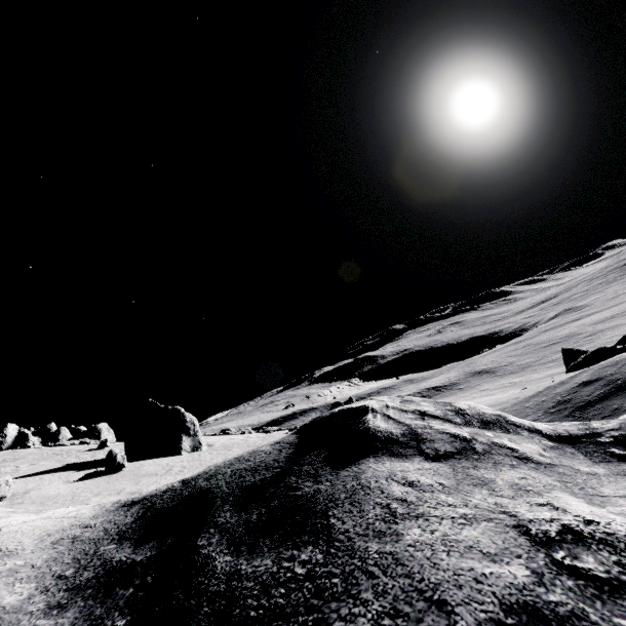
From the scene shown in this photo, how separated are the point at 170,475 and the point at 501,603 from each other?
10608mm

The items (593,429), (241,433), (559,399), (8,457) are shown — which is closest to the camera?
(593,429)

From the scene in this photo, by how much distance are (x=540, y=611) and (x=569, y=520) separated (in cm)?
99

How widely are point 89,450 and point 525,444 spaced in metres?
22.2

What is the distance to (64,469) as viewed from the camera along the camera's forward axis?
12.6 metres

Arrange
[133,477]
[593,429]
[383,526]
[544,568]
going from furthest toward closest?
[133,477]
[593,429]
[383,526]
[544,568]

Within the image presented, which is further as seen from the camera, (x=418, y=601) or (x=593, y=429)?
(x=593, y=429)

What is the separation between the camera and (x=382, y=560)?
2.55m

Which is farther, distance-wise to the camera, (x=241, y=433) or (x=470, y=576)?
(x=241, y=433)

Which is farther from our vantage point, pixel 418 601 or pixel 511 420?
pixel 511 420

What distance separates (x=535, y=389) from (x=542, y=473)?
1230 centimetres

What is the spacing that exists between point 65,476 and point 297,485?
1178 centimetres

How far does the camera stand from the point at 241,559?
3.10m

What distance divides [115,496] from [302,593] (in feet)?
27.6

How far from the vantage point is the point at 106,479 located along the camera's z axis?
10.6 m

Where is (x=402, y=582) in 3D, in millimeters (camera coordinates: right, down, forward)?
(648, 1951, 2337)

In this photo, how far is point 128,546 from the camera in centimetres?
411

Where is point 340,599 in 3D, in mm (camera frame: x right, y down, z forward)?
(196, 2075, 2337)

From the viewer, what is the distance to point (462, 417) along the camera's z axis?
17.1 ft

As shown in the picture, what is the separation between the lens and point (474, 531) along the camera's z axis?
8.97 feet

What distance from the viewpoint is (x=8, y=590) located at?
3626 millimetres

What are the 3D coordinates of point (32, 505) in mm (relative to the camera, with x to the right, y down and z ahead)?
(-7169, 4949, 8372)

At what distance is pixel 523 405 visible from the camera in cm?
922
